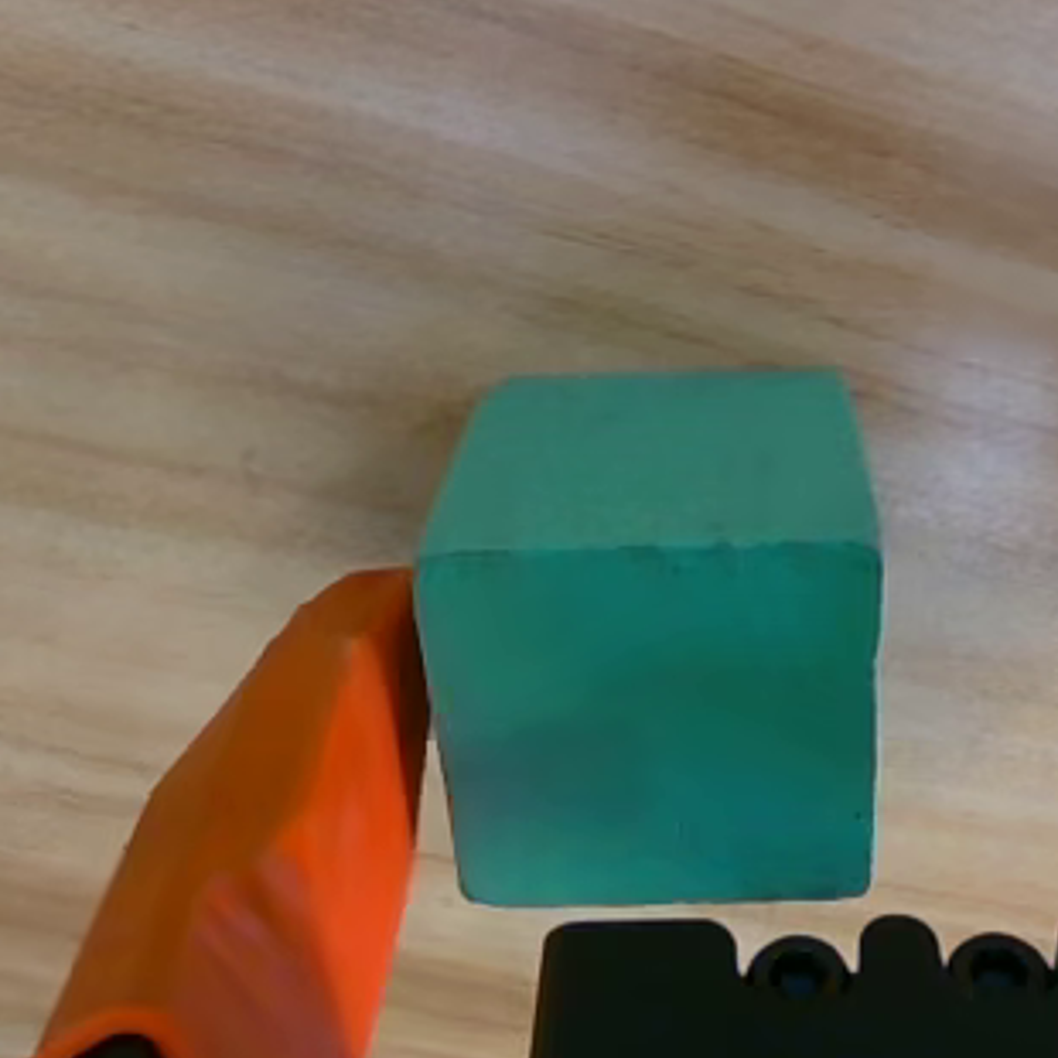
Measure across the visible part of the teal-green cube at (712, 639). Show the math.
Physical size ≈ 4.0 cm
Opposite edges: (418, 639), (878, 639)
Apparent size = 878 − 418 = 460 px
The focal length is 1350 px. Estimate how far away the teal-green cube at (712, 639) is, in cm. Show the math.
Distance = focal length × physical size ÷ apparent size = 1350 × 4.0 ÷ 460 = 11.7 cm
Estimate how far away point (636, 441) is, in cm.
13.0
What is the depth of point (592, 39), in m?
0.132
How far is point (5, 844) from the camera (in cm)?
18.0
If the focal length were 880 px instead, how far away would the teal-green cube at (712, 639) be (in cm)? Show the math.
Distance = focal length × physical size ÷ apparent size = 880 × 4.0 ÷ 460 = 7.7 cm
